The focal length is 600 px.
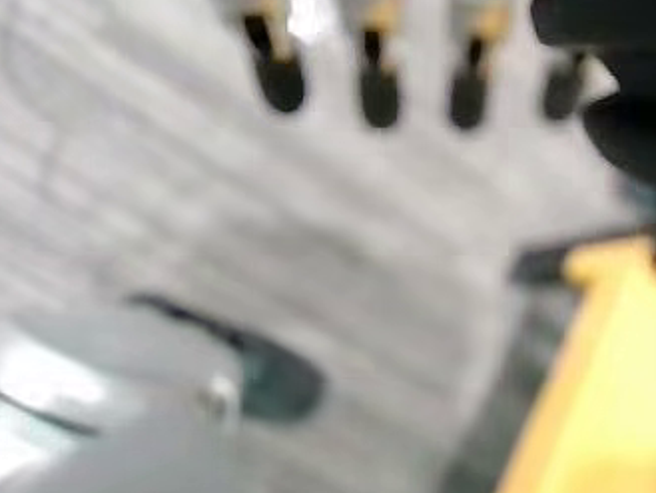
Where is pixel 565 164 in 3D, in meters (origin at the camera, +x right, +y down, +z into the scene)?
(0.275, -0.094, 0.675)

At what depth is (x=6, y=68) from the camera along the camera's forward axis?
521 millimetres

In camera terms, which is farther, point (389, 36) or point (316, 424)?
point (316, 424)

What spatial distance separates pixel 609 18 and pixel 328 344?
52.6 cm

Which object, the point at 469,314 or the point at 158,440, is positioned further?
the point at 469,314

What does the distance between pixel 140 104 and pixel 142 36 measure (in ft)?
0.20

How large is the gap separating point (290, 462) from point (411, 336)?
0.16m

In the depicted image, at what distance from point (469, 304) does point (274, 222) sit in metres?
0.22

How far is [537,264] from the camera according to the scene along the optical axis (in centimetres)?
60.0

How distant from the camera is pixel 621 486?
1.386 feet

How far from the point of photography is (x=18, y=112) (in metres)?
0.52

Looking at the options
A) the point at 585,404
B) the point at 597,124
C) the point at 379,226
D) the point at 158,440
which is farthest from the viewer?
the point at 379,226

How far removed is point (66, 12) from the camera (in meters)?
0.54

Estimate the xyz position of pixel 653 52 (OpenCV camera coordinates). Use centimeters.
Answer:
(3.2, -1.9, 5.7)

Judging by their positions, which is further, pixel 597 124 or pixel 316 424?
pixel 316 424

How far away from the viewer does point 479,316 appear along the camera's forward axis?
619mm

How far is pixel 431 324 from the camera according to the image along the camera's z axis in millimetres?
603

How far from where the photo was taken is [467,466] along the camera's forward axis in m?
0.59

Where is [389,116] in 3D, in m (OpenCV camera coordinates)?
(0.022, -0.045, 0.210)

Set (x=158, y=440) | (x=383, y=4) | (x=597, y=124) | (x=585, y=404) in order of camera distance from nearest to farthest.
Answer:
(x=597, y=124) → (x=383, y=4) → (x=158, y=440) → (x=585, y=404)

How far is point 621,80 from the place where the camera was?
65mm

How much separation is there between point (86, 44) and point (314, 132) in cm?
20.4

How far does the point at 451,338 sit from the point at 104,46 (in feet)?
1.36
